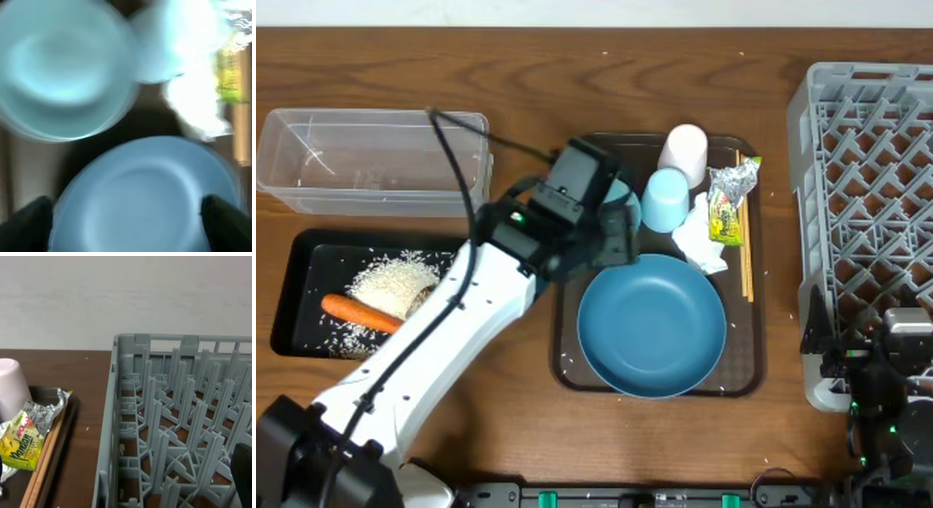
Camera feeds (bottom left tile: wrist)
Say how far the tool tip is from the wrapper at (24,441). 0.244 m
